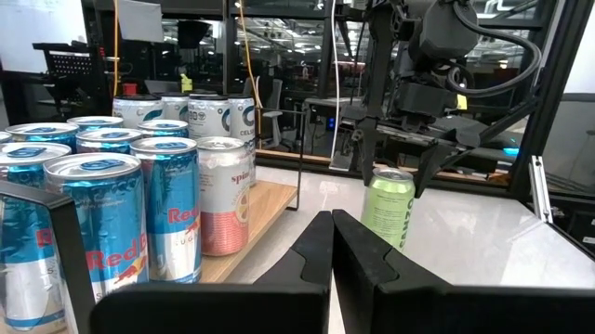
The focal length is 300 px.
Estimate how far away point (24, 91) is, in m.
3.334
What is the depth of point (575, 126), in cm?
238.9
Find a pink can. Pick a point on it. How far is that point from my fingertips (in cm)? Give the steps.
Where the fingertips would meet: at (327, 223), depth ≈ 11.0 cm
Pink can: at (220, 194), depth ≈ 29.6 cm
Forward = object depth − fingertip depth = 29.6 − 11.0 = 18.6 cm
Right of the fingertips ≈ -8.8 cm
Down from the fingertips ≈ 0.4 cm
Straight-line distance = √(forward² + right² + down²) = √(18.6² + (-8.8)² + 0.4²) = 20.6 cm
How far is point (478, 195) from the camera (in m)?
0.695
